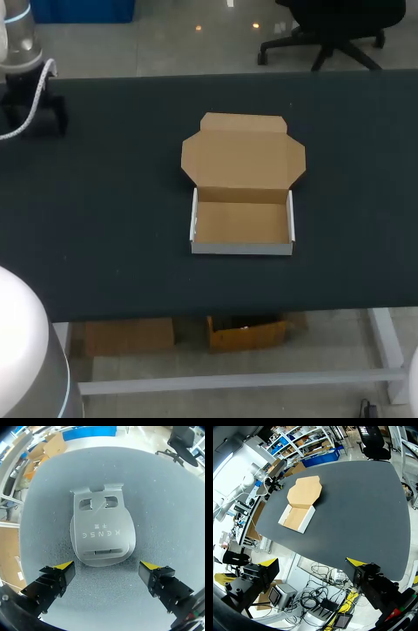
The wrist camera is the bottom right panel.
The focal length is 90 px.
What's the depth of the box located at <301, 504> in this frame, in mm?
491
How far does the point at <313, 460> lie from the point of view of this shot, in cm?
208.7
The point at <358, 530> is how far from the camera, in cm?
31.7
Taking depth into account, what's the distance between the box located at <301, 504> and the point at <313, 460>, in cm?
244.1
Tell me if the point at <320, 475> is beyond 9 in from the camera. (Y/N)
Y.
